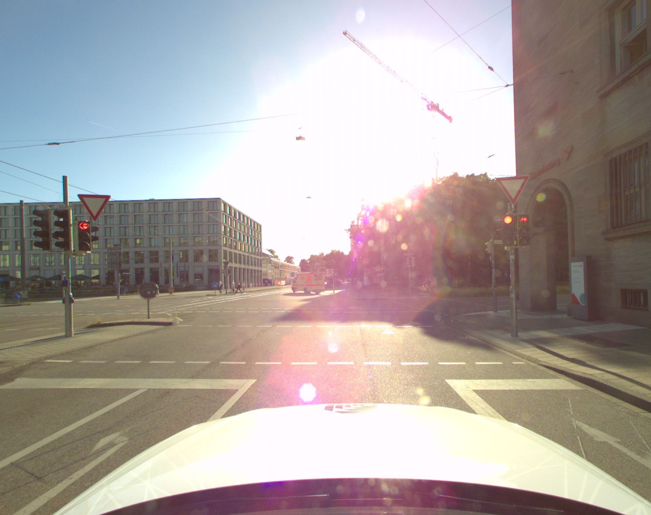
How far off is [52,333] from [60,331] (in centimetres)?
33

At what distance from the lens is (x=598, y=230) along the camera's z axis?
9.33 meters

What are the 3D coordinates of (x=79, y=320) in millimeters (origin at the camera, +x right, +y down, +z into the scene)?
(-10725, 2763, 14981)

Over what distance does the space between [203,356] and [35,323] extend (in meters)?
12.4

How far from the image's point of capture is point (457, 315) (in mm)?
13499

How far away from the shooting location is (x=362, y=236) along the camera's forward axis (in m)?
49.0

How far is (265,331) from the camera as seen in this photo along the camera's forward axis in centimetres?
1028

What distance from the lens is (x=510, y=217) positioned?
8202 mm

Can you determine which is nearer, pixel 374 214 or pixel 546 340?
pixel 546 340

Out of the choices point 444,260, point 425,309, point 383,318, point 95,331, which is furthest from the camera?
point 444,260

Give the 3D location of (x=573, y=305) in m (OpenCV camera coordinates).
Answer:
(7.90, 1.51, 9.81)

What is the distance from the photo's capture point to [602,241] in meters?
9.15

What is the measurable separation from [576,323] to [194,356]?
33.3 ft

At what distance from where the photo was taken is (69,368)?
624 centimetres

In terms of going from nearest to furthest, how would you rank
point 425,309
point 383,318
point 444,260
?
point 383,318 < point 425,309 < point 444,260

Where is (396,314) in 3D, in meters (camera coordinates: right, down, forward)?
(3.31, 2.59, 14.69)

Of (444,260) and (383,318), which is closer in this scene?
(383,318)

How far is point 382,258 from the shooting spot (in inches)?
1591

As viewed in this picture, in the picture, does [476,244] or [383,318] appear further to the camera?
[476,244]

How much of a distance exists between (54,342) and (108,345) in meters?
1.65

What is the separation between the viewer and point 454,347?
7.36 metres

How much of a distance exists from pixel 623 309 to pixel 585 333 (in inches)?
76.5

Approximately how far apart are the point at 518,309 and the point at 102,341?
1518cm
